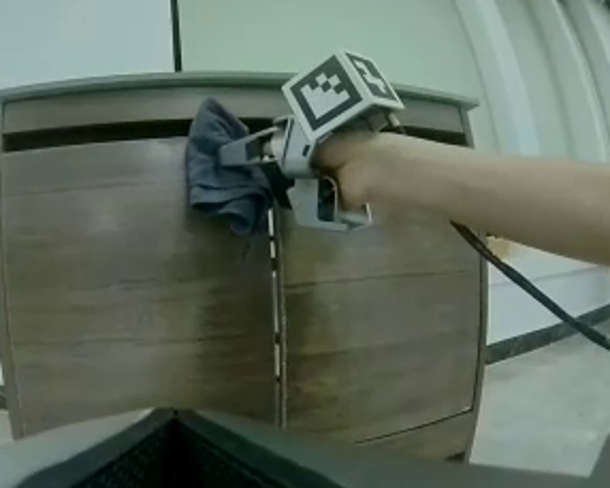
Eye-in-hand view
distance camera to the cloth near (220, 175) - 37.6 centimetres
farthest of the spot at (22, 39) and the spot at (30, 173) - The spot at (22, 39)
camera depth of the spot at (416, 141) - 30.8 centimetres
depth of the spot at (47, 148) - 31.0 centimetres
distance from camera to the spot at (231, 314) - 40.2 centimetres
